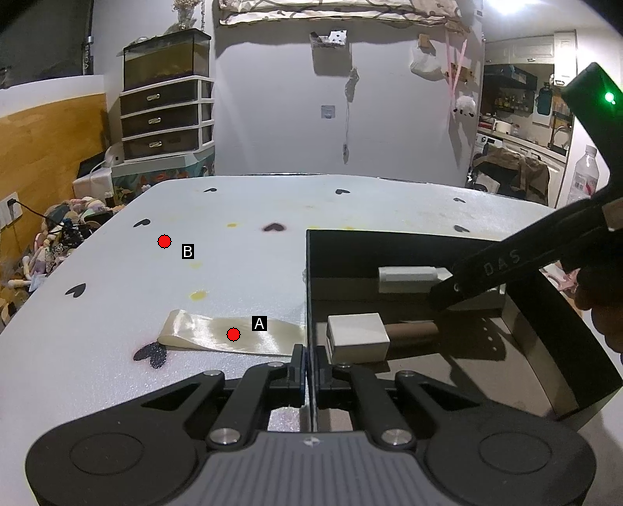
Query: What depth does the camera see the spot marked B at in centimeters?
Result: Looks like 35.1 cm.
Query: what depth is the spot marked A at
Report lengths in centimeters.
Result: 21.9 cm, roughly.
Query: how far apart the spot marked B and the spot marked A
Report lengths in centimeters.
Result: About 21.2 cm.
